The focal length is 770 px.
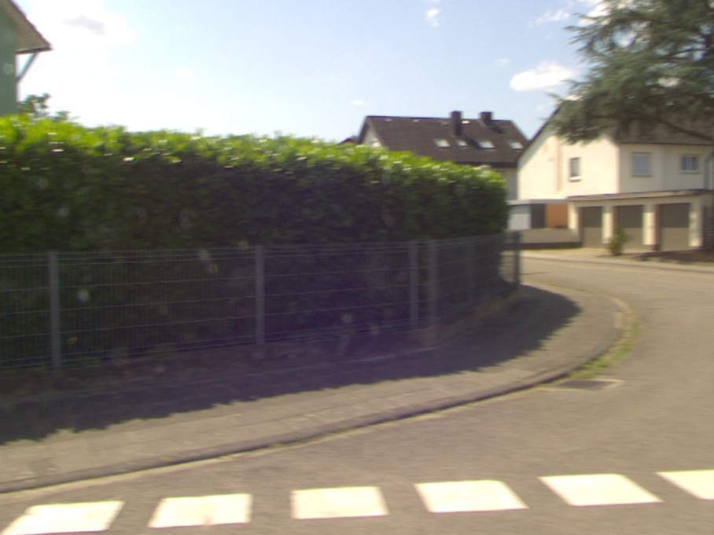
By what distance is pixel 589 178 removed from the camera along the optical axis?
50.3 metres

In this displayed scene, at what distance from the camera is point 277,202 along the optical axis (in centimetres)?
853

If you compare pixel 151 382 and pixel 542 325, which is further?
pixel 542 325

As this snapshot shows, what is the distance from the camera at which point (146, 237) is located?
7810 millimetres

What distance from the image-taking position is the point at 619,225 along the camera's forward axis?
31.8 meters

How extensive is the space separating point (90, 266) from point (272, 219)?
6.82ft

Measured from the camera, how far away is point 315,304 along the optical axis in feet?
29.6

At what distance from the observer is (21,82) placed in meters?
20.1

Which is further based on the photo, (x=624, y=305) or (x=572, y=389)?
(x=624, y=305)

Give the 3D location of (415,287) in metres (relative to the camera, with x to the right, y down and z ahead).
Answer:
(0.70, 0.24, 9.49)

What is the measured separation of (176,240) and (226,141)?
1506mm

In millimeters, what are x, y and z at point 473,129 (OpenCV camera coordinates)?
(10822, -12425, 72256)

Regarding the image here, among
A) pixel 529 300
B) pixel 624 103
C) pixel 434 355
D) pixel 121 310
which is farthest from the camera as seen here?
pixel 624 103

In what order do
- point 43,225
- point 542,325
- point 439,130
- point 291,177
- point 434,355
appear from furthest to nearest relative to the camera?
point 439,130 > point 542,325 > point 434,355 > point 291,177 > point 43,225

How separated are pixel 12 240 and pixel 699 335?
9.16 m

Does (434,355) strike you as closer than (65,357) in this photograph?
No

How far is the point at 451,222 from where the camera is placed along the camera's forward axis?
11265mm

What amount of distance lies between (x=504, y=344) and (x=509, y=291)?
14.7 ft

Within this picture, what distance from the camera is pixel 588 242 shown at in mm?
41554

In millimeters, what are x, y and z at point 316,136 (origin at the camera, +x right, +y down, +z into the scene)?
(-512, -1587, 9622)

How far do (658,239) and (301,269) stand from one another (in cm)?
3143

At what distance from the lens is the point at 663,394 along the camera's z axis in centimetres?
738

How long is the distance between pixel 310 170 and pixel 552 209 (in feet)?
130
